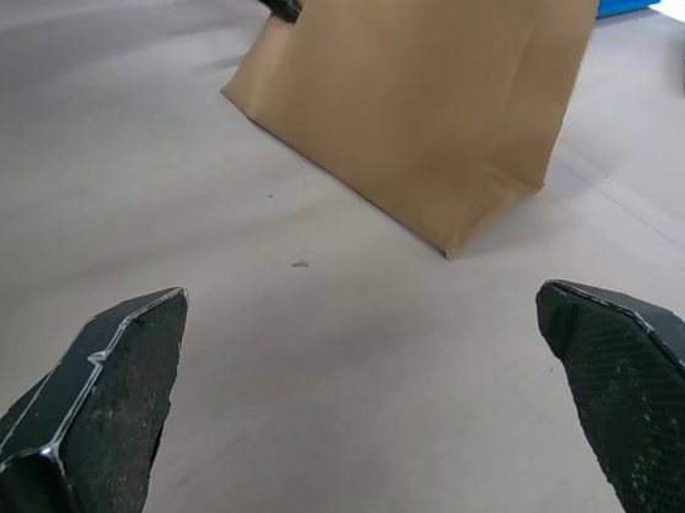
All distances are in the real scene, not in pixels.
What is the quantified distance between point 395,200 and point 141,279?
0.132m

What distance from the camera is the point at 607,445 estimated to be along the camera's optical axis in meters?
0.082

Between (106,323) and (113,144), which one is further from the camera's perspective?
(113,144)

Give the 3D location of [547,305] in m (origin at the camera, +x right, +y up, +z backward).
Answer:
(0.041, -0.010, -0.100)

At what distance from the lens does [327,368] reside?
0.632ft

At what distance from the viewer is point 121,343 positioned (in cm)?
7.0

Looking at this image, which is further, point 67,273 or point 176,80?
point 176,80

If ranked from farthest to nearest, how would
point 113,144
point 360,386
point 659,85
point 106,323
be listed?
point 659,85
point 113,144
point 360,386
point 106,323

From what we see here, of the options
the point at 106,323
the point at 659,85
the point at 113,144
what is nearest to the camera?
the point at 106,323

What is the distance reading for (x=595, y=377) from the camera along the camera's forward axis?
0.281 ft

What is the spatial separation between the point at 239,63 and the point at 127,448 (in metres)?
0.326

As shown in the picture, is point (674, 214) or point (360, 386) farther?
point (674, 214)

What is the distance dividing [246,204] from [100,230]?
2.82 inches

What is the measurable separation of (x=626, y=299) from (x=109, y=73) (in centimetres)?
33.4

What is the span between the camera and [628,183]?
1.012ft

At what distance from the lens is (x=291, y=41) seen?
0.922 feet

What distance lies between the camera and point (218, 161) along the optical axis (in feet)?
0.893

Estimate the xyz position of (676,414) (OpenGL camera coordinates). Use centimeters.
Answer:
(4.4, -2.1, -6.6)

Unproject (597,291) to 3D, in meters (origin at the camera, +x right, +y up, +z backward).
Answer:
(0.046, -0.006, -0.089)

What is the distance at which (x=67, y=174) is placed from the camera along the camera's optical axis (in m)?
0.248

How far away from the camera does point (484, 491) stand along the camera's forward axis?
6.47 inches

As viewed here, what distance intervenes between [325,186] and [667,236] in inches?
7.58

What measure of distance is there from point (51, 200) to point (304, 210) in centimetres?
12.7
